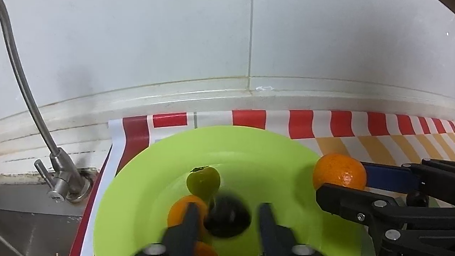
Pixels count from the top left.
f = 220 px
Operator: Taking error as where the robot ended minus where it should be, in image x increasing rightward: if it should be at the small green fruit near (203, 180) but ended at the large orange near (339, 171), is the error positive or negative?
Robot: Positive.
Operator: To swap the places of the large orange near (339, 171) and the small green fruit near (203, 180), which way in the image must the small green fruit near (203, 180) move, right or left?
Robot: Right.
Operator: At a constant speed, which of the small green fruit near (203, 180) or the dark plum near (228, 221) would the camera reach sooner if heading straight for it?
Robot: The dark plum.
